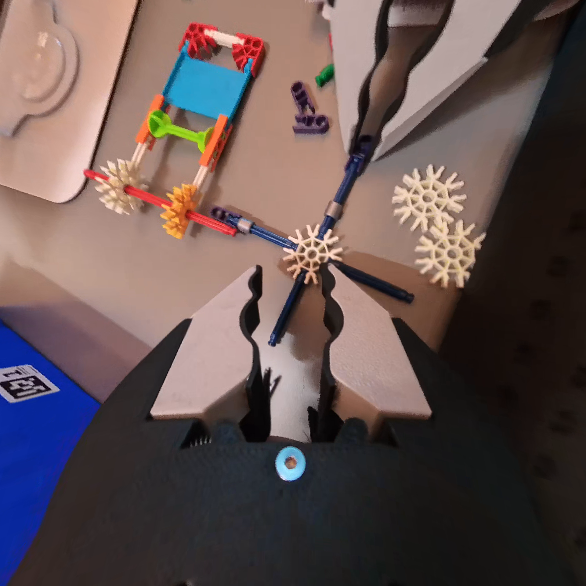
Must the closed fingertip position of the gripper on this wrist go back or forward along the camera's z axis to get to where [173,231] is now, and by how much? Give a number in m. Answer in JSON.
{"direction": "forward", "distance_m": 0.022}

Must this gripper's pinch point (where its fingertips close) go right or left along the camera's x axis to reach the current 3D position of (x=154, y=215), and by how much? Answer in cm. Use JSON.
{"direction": "left", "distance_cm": 11.2}

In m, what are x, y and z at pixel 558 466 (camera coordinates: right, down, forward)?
(0.118, 0.077, 0.109)

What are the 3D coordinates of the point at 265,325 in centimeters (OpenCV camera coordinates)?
(-1.9, 2.3, 17.1)

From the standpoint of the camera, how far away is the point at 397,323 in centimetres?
9.0

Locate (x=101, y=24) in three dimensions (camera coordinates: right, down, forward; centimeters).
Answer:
(-17.0, -23.7, 21.8)

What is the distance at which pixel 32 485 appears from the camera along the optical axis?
0.418 feet

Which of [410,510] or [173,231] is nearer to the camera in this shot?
[410,510]

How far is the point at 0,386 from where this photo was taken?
0.568ft

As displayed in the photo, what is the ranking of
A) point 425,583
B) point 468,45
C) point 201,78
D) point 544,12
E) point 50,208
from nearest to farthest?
point 425,583, point 468,45, point 544,12, point 201,78, point 50,208

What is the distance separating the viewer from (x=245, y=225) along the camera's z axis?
6.55 inches

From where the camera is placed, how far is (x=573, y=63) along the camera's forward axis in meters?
0.121

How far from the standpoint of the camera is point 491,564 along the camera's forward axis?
3.8cm

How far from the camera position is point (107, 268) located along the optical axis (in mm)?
209

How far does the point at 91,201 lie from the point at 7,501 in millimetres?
210

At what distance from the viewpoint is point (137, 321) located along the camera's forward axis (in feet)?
0.651

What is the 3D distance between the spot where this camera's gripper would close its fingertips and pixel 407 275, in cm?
6.9

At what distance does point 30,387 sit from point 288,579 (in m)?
0.246

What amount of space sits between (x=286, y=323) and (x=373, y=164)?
117mm

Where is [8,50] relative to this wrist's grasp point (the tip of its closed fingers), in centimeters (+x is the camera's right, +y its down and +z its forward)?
(-28.5, -22.8, 9.5)

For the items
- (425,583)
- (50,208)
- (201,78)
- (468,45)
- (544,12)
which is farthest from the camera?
(50,208)

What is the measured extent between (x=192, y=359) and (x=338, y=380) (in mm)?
45

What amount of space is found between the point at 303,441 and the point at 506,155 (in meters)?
0.208

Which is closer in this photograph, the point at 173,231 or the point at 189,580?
the point at 189,580

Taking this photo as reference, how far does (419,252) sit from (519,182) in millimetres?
57

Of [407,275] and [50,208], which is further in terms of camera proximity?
[50,208]

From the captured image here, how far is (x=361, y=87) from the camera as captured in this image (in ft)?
0.379
